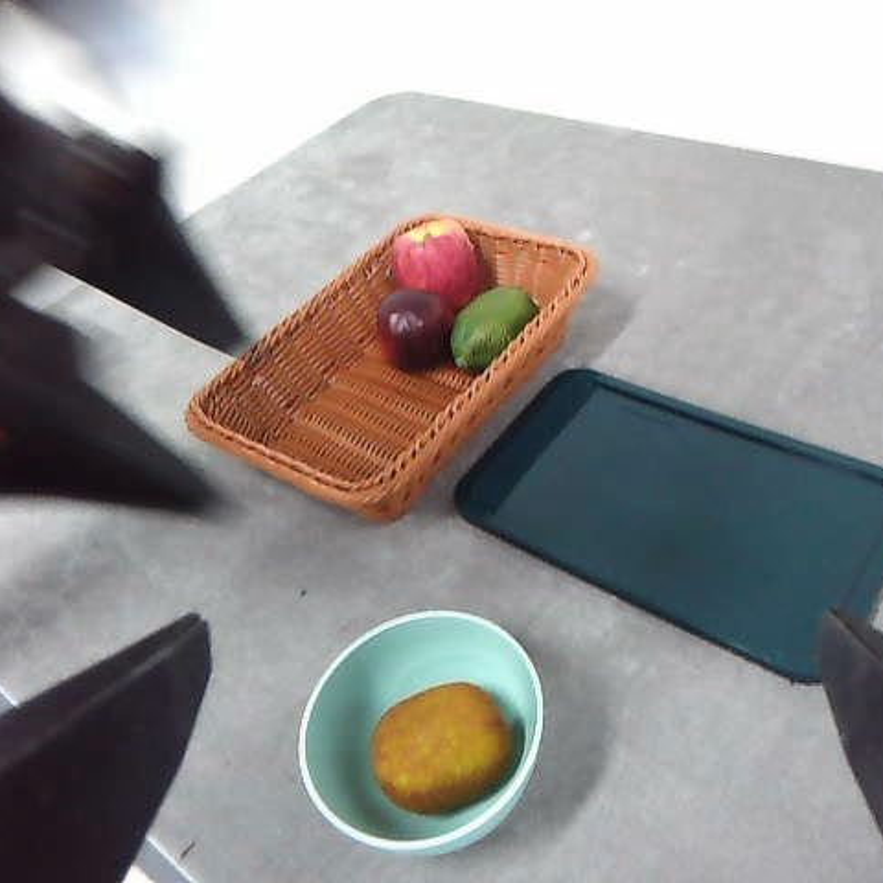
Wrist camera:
1. What distance lies between the bowl at 343,707 and the tips of the gripper?
34.4 centimeters
2. How far should the end effector advance along its axis to be level with the golden oval fruit at 440,745?
22.1 centimeters
3. You're looking through the wrist camera. How would you move to aim straight at the golden oval fruit at 440,745?
left 3.6 centimeters; down 21.5 centimeters
4. How far off are the gripper fingertips from the plate at 692,521?
41.8 centimeters
